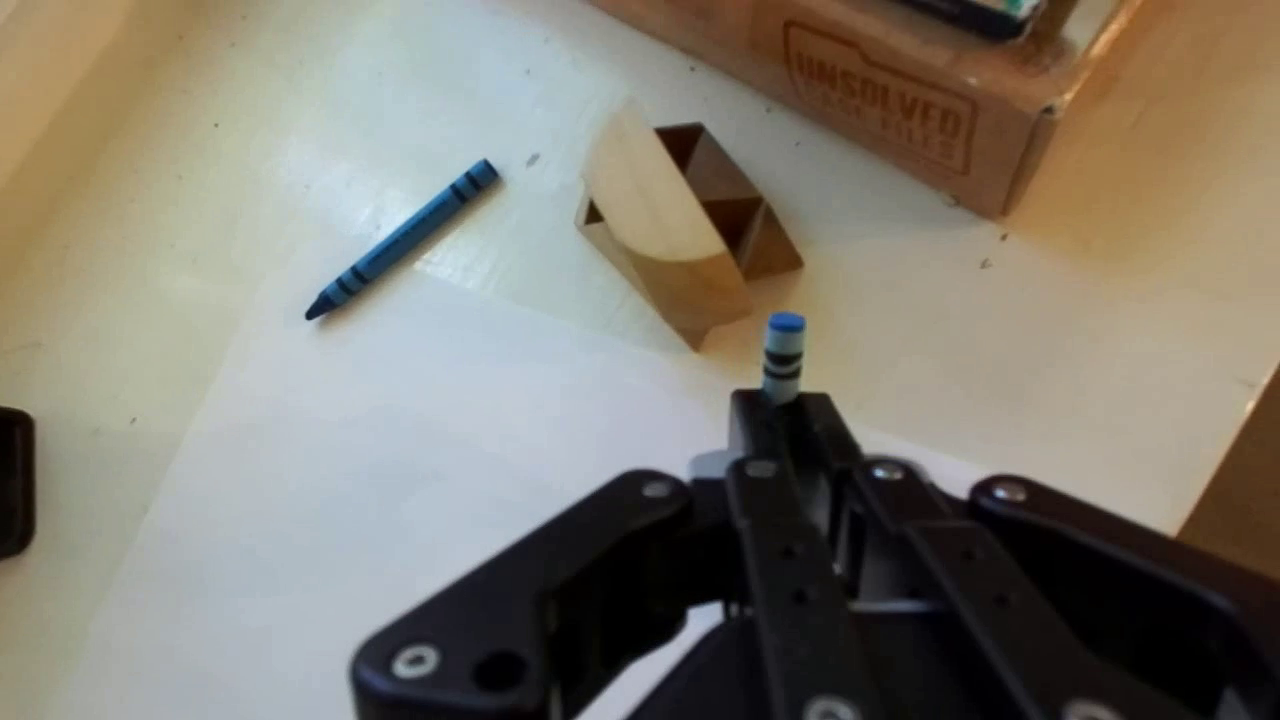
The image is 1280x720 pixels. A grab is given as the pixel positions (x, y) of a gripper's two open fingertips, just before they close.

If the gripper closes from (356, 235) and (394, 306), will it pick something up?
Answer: Yes

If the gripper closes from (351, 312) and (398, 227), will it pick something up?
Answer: No

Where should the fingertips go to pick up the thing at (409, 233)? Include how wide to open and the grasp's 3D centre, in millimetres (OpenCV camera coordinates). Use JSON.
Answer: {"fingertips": [[386, 218], [422, 274]], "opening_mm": 29, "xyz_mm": [-86, -42, 261]}

